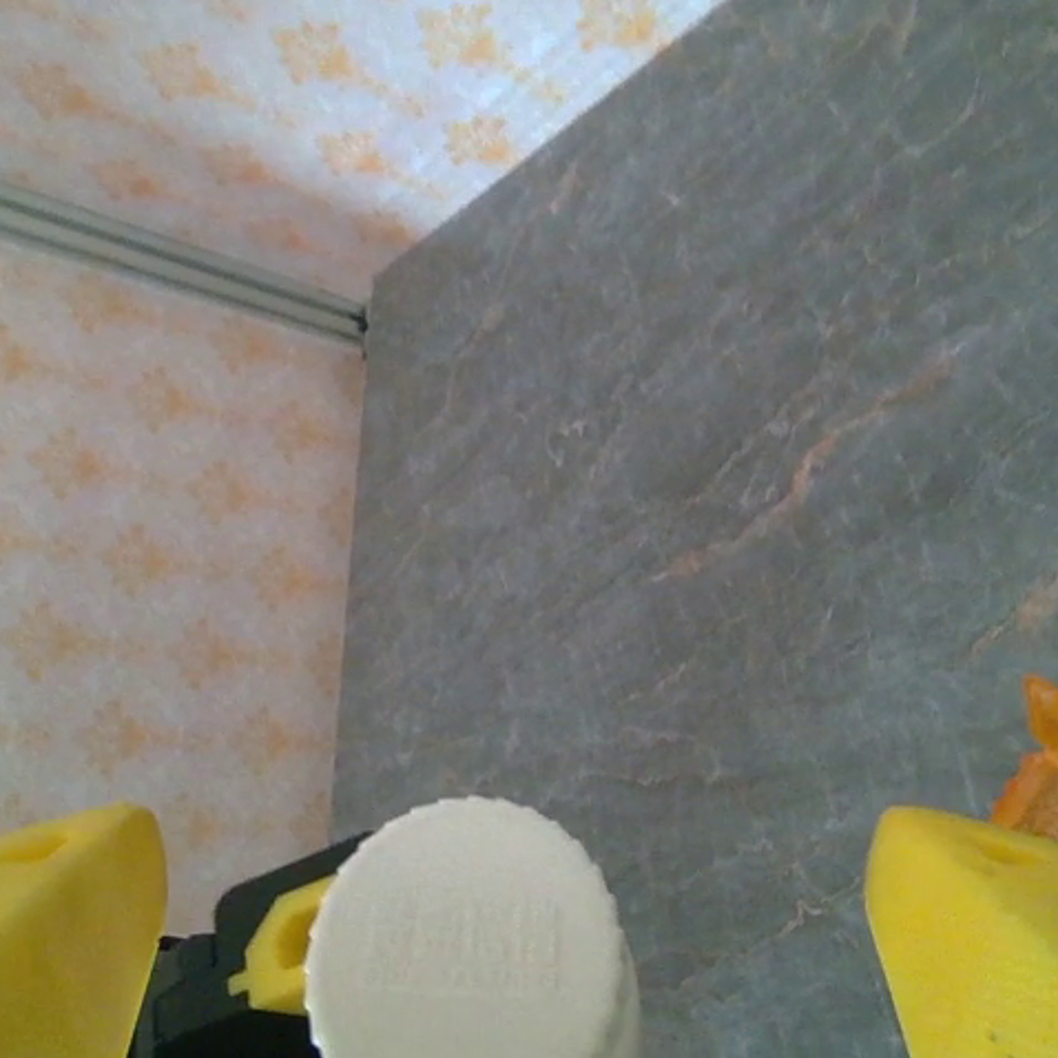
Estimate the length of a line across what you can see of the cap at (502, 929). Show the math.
Actual size ~ 4.1 cm
Edges: (310, 929), (623, 929)
Apparent size = 623 - 310 = 313 px
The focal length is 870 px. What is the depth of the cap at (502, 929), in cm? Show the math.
Distance = focal length * actual size / apparent size = 870 * 4.1 / 313 = 11.4 cm
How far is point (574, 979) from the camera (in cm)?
10.4
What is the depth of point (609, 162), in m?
0.536
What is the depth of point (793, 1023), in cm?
34.5
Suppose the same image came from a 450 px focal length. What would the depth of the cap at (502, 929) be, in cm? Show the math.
Distance = focal length * actual size / apparent size = 450 * 4.1 / 313 = 5.9 cm
